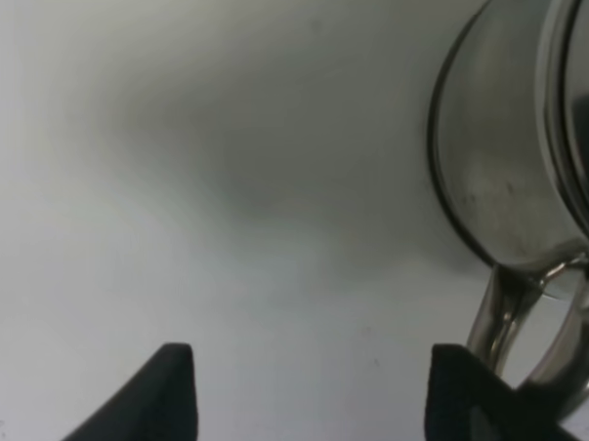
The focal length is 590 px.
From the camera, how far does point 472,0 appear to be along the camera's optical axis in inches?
6.80

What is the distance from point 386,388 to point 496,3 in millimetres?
119

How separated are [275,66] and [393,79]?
3.6 cm

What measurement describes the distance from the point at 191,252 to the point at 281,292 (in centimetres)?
3.2

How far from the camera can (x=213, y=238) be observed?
7.44 inches

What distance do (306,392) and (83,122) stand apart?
0.112 meters

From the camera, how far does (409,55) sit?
0.177 metres

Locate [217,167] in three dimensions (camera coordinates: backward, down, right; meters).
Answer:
(-0.187, -0.017, -0.024)

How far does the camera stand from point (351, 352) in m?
0.187

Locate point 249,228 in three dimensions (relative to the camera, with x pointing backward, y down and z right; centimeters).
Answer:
(-18.7, 0.3, -1.4)

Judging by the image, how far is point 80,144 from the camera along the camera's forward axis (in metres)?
0.192

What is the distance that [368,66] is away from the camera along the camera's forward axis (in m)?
0.179

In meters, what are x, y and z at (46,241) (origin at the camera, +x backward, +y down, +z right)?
(-0.196, 0.007, -0.081)

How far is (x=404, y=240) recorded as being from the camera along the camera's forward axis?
182mm

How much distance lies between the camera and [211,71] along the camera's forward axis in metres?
0.185

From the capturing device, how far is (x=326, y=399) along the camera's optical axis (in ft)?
0.619

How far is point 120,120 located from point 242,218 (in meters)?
0.050

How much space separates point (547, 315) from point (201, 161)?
0.377 feet
